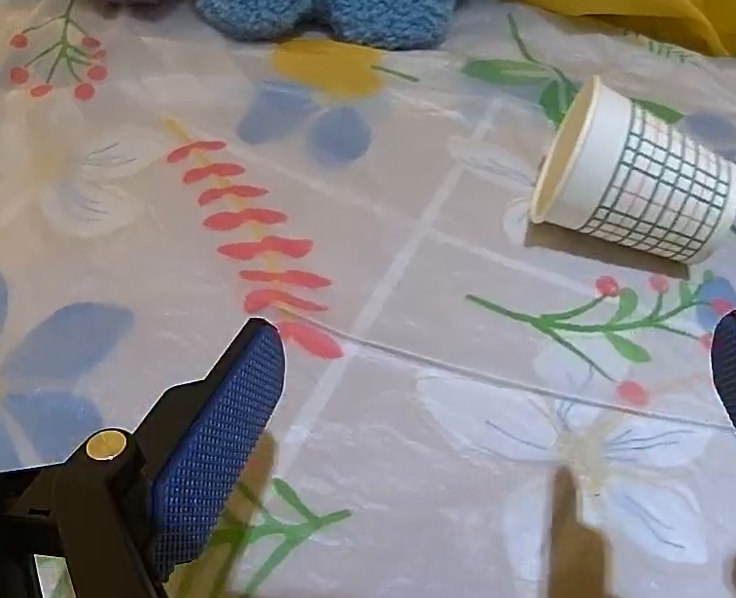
lens-to-spot at pixel (533, 300) distance (millimeters) ... 223
distant one of the grid-printed paper cup at (637, 185), the spot at pixel (24, 54) ... spot at pixel (24, 54)
the flowered tablecloth at (408, 248) camera distance (millimeters) ... 234
the spot at pixel (82, 79) camera range (millimeters) ... 265
